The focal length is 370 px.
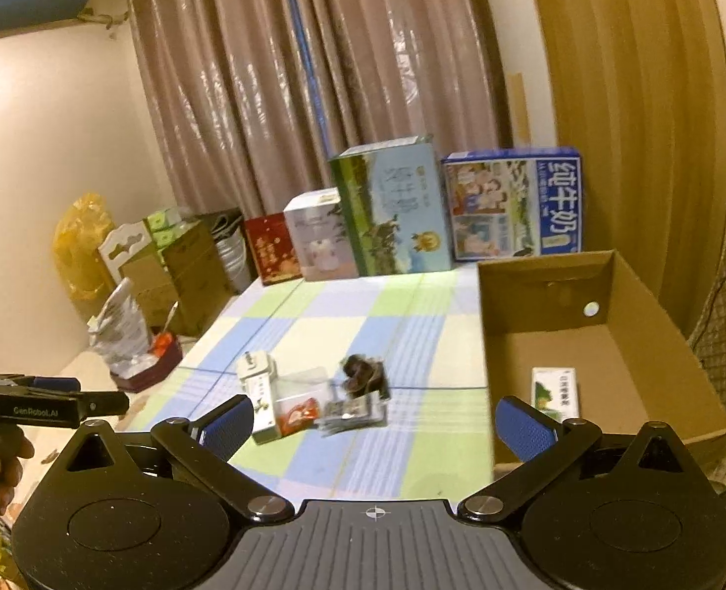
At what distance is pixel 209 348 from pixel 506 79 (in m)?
1.416

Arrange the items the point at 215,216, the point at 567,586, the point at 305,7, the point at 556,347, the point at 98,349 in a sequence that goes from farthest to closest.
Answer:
1. the point at 215,216
2. the point at 305,7
3. the point at 98,349
4. the point at 556,347
5. the point at 567,586

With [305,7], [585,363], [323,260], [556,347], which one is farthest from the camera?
[305,7]

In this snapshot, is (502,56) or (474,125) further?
(474,125)

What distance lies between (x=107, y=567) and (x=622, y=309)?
1.878 feet

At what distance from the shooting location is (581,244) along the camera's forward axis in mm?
670

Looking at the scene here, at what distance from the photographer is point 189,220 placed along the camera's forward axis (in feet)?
5.197

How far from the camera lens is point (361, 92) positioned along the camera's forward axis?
1.457 m

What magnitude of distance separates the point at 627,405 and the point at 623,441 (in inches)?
16.27

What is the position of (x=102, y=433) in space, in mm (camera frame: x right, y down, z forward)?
(-63, 32, 69)

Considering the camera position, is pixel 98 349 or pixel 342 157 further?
pixel 98 349

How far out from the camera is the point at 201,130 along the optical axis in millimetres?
1759

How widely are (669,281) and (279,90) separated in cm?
171.1

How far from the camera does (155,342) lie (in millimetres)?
1251

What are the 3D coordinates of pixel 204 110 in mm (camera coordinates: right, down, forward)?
(-841, -980, 1667)

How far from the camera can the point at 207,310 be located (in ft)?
4.952

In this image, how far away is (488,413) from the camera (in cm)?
43.6

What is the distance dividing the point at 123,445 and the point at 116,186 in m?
2.219

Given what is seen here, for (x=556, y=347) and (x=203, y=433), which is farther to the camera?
(x=556, y=347)

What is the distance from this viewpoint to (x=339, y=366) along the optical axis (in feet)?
1.922

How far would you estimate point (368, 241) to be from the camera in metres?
0.784

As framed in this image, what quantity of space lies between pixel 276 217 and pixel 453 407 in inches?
22.86

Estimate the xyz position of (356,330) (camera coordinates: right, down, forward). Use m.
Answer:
(-0.011, 0.063, 0.666)
